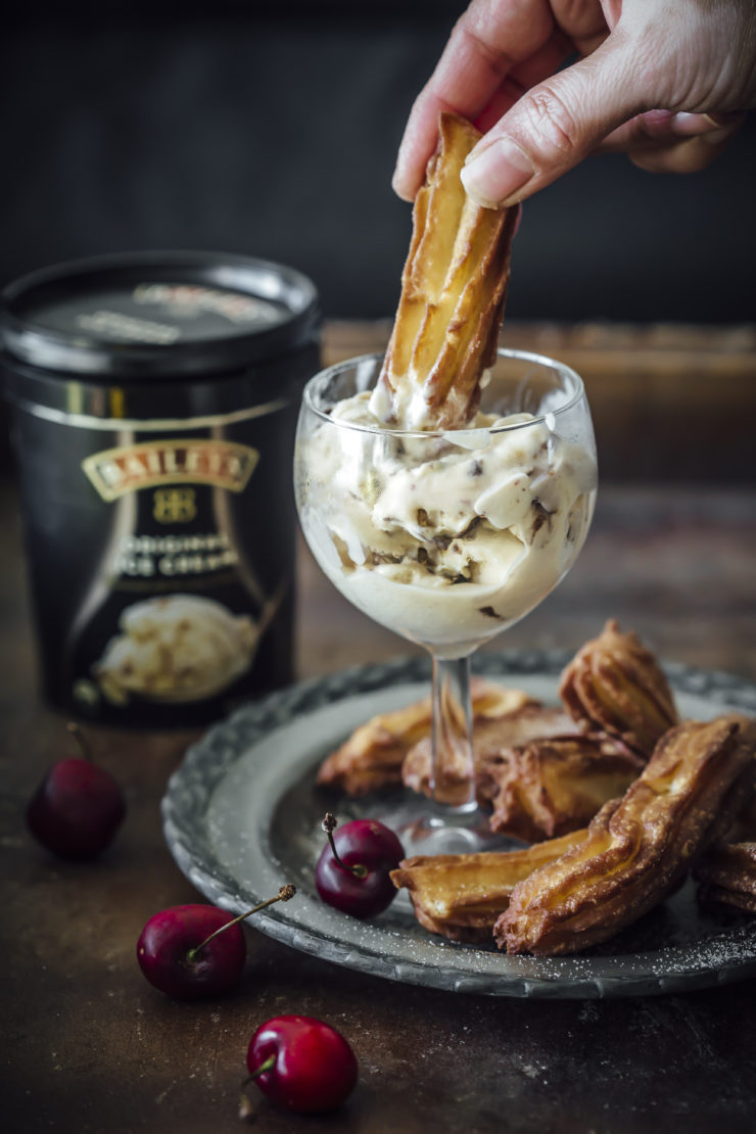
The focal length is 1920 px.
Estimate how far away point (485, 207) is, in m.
0.467
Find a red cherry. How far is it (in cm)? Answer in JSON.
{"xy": [196, 948], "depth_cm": 44.5}
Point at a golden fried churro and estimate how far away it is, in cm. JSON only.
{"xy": [445, 295], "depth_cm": 47.1}
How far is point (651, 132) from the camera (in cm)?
55.9
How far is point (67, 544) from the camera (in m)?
0.567
